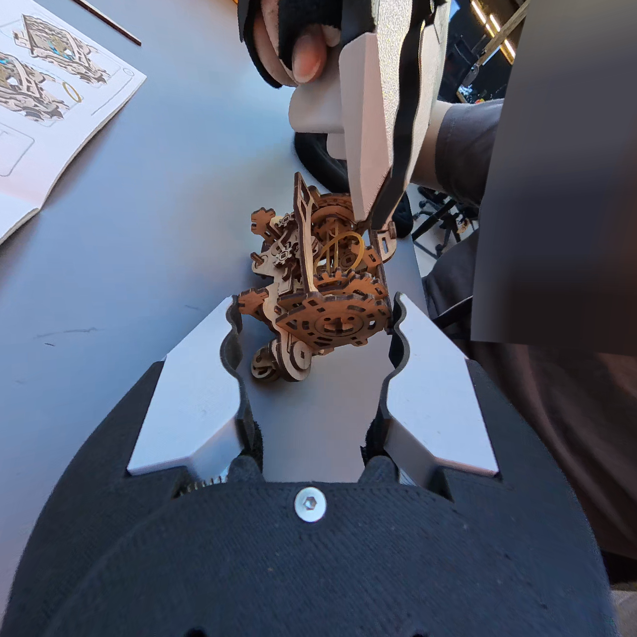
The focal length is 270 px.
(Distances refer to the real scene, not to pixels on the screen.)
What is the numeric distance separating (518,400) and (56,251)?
1.120 ft

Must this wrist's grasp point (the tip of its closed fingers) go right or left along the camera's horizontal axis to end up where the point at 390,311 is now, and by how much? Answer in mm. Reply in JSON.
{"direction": "right", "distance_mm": 34}

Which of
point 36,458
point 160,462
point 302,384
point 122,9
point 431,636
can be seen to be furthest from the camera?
point 122,9

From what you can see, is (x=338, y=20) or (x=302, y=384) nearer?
(x=338, y=20)

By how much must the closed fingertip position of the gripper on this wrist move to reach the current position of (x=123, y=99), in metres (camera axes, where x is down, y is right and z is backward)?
(-0.129, -0.127, -0.023)

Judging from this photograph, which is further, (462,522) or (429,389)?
(429,389)

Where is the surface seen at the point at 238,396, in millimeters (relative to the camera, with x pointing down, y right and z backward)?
(22, -23, -76)

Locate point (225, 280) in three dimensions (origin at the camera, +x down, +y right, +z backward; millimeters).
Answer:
(-23, -57, -165)

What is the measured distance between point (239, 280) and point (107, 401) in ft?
0.304

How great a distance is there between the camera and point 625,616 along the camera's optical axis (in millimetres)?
805

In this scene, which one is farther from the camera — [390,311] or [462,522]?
[390,311]

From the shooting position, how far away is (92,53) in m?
0.178

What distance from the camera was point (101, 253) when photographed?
13.0cm

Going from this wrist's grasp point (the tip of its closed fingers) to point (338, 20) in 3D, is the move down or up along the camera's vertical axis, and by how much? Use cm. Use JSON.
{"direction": "up", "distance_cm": 10.8}

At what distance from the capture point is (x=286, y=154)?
10.69 inches

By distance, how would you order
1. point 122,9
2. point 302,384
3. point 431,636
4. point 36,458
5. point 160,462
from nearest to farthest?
1. point 431,636
2. point 160,462
3. point 36,458
4. point 302,384
5. point 122,9

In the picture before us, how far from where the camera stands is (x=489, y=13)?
4119 mm

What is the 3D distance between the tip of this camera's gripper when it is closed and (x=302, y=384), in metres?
0.058

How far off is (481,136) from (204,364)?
1.236 ft

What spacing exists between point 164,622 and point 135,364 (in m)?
0.102

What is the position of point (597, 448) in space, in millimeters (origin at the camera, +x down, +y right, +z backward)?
(99, 212, -203)

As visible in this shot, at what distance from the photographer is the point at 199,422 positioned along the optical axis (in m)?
0.069

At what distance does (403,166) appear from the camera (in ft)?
0.445

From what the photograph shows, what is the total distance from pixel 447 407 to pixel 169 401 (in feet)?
0.253

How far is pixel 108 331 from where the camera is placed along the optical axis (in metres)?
0.118

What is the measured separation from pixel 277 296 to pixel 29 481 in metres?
0.109

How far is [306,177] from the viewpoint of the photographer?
0.906 feet
